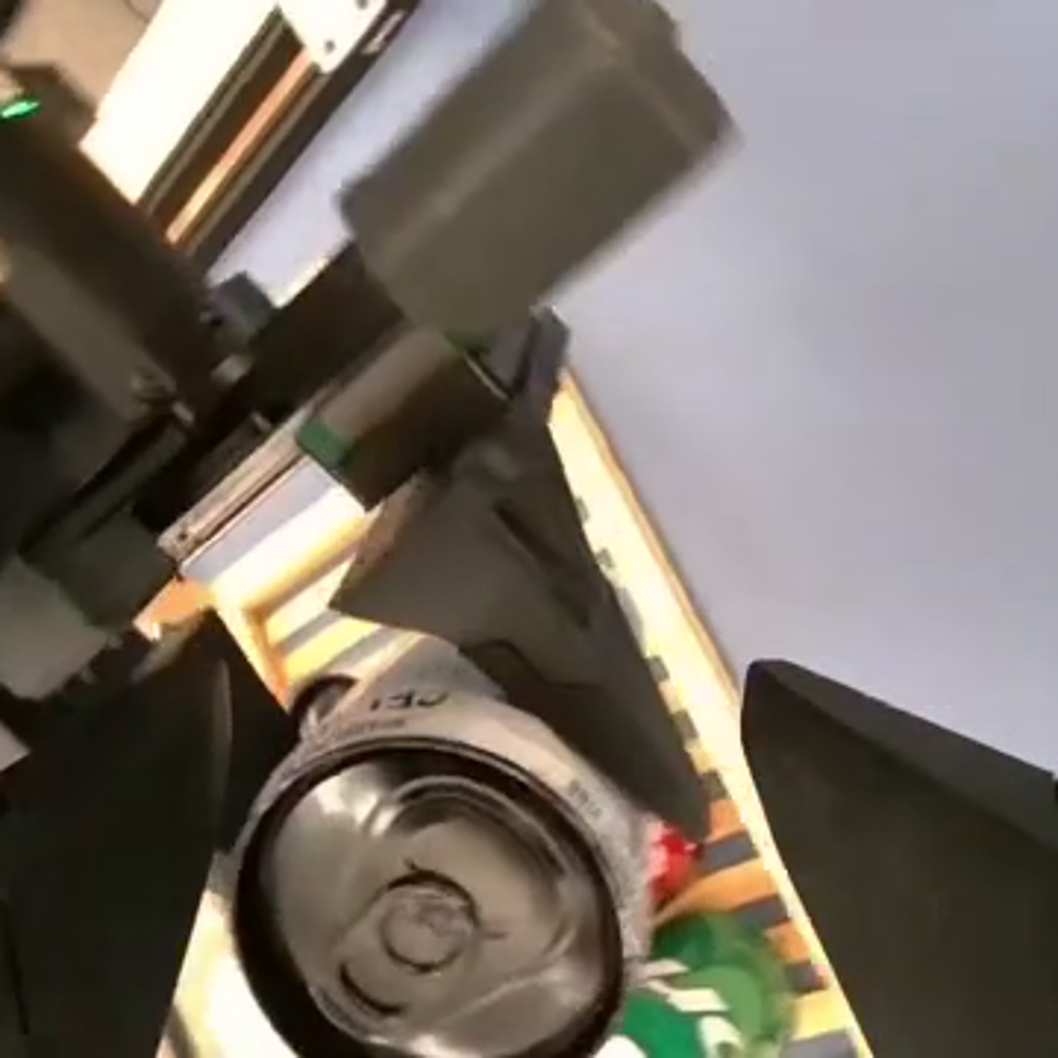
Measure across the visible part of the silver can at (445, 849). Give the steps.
Real size ~ 5.4 cm
Opposite edges: (239, 849), (645, 849)
Apparent size = 645 - 239 = 406 px
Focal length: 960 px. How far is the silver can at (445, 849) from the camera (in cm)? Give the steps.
Depth = focal length * real size / apparent size = 960 * 5.4 / 406 = 12.8 cm
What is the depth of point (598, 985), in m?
0.118
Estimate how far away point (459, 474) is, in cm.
11.5
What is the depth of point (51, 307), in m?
0.113
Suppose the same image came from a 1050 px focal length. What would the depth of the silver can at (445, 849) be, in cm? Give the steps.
Depth = focal length * real size / apparent size = 1050 * 5.4 / 406 = 14.0 cm
